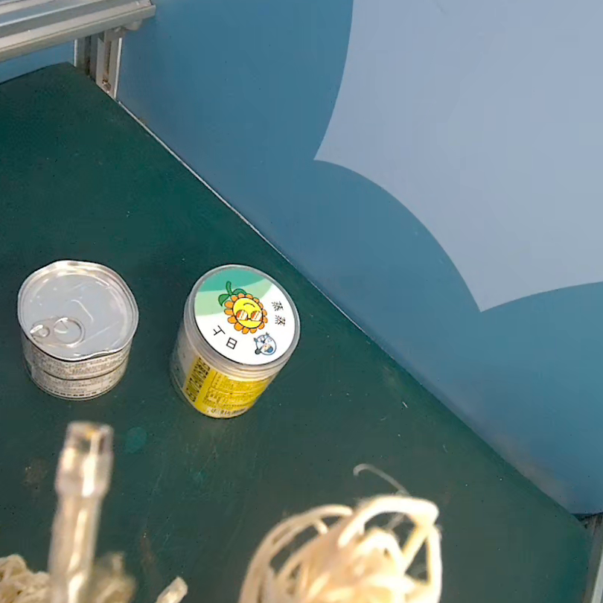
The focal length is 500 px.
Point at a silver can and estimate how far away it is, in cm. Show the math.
Position in the image: (76, 298)
Opposite edges: (77, 261), (77, 398)
Size in pixels = 398 - 261 = 137 px
Actual size ~ 8.9 cm
Depth = focal length * actual size / size in pixels = 500 * 8.9 / 137 = 32.5 cm
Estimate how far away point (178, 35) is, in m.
0.472
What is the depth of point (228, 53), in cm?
45.5
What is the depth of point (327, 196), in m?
0.490
